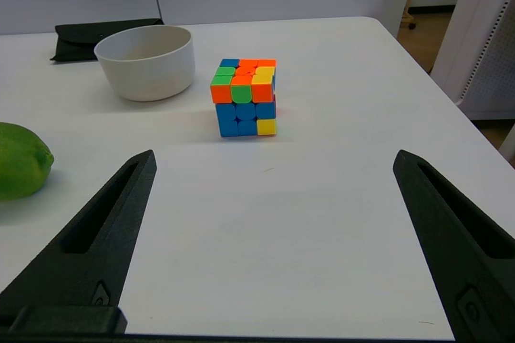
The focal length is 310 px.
- What width must the gripper clear to close on the colour cube?
- ~58 millimeters
- Can I get the width of the bowl at (159, 43)?
- ~103 millimeters
- Which of the bowl at (159, 43) and the colour cube is at the front, depth-wise?
- The colour cube
